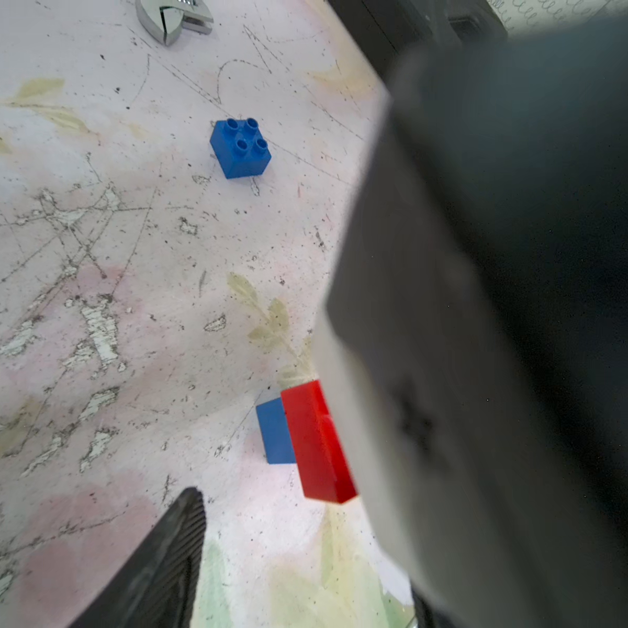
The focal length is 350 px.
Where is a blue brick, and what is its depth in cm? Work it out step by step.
Location: (239, 145)
Endpoints: (217, 158), (262, 137)
Span in the image = sqrt((262 - 217)**2 + (158 - 137)**2) = 50 px
True span ~ 3.4 cm
Distance = focal length * true span / span in the image = 350 * 3.4 / 50 = 23.8 cm
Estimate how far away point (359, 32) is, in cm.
39.5
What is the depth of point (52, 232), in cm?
18.9
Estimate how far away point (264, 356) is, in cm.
22.4
